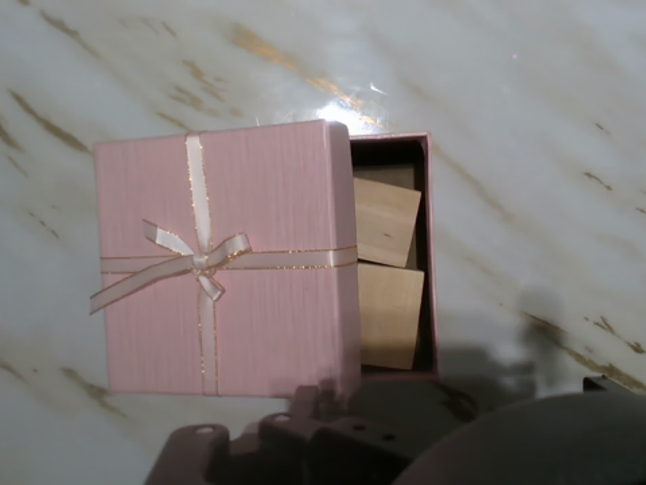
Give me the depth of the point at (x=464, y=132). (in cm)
42.2 cm.

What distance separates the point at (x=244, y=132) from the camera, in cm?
33.6 cm.

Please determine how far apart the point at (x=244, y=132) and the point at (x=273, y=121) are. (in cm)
9.5 cm.

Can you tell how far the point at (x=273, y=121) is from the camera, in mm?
427 mm.

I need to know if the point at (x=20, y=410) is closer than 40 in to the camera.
Yes.

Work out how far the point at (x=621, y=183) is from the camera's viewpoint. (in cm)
41.8 cm.

